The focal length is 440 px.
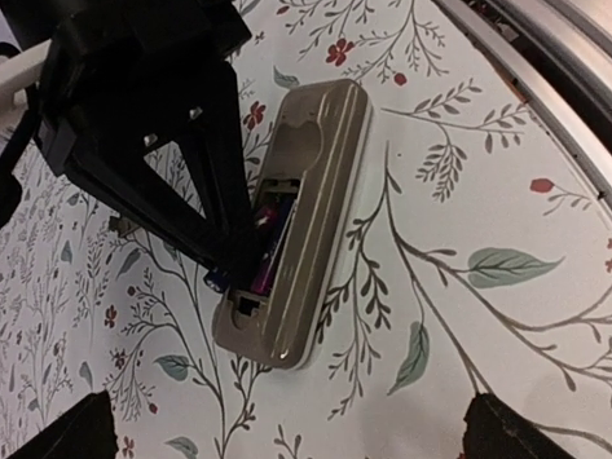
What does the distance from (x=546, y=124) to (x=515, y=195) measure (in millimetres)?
40

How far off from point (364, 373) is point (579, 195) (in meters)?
0.102

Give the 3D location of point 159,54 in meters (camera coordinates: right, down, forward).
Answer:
(-0.043, -0.051, 0.119)

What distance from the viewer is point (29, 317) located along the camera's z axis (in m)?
0.379

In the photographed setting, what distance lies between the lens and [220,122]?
0.163 m

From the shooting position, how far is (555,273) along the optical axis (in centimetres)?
13.1

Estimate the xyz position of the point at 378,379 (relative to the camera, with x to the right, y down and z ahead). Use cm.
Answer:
(2.7, 5.6, 15.8)

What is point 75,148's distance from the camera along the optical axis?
0.132m

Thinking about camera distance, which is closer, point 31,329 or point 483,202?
point 483,202

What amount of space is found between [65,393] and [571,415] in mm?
330

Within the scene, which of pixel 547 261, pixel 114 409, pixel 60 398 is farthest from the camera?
pixel 60 398

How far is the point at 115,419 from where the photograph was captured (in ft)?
0.802

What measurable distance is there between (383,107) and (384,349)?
4.28 inches

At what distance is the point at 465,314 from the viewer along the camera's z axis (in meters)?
0.147

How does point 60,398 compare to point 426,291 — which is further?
point 60,398

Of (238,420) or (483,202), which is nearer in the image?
(483,202)

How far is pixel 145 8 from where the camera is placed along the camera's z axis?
11.3 cm

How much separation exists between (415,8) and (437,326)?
159 mm

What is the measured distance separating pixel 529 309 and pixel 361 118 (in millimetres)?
111

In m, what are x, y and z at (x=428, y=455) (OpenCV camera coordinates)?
(0.043, 0.079, 0.136)

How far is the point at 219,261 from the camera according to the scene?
0.170 metres

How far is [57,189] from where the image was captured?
1.423ft

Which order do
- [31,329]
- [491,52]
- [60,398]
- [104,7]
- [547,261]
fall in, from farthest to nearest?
[31,329]
[60,398]
[491,52]
[547,261]
[104,7]
